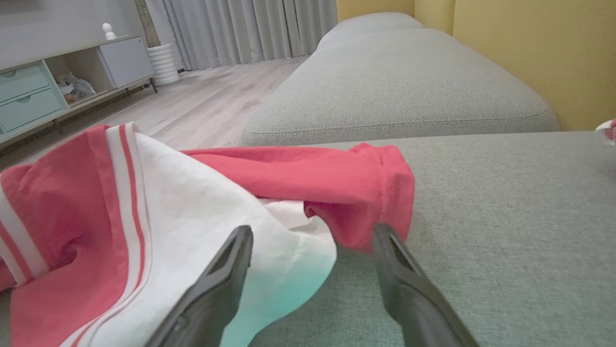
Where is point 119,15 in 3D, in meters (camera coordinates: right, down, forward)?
(-1.750, -1.453, 2.876)

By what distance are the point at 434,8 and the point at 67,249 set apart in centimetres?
183.2

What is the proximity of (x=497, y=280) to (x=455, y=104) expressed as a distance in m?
0.401

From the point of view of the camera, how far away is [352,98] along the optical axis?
1.812 ft

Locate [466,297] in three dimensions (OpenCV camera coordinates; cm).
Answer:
(7.7, 6.0, 13.7)

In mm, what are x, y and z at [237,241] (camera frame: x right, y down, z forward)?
(-23, 22, 95)

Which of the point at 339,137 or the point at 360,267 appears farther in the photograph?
the point at 339,137

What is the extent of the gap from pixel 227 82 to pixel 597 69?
8.901 feet

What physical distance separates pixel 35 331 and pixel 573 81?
68.5 centimetres

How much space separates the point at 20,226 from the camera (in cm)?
14.5

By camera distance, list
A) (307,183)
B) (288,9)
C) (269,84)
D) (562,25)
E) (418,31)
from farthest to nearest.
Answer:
(288,9) > (269,84) > (418,31) > (562,25) > (307,183)

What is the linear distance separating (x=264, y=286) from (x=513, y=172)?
0.723 feet

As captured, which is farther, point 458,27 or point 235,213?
point 458,27

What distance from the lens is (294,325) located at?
136mm

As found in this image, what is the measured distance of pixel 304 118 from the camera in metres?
0.536

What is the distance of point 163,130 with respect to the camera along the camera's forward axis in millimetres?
1800

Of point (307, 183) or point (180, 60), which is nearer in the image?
point (307, 183)

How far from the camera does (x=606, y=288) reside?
132mm

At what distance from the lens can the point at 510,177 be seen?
0.746 ft

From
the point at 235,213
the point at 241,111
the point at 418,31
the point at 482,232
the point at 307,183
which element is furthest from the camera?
the point at 241,111

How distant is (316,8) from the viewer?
3.287 meters

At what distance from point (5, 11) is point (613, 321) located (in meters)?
3.013

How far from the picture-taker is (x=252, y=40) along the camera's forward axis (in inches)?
139.66
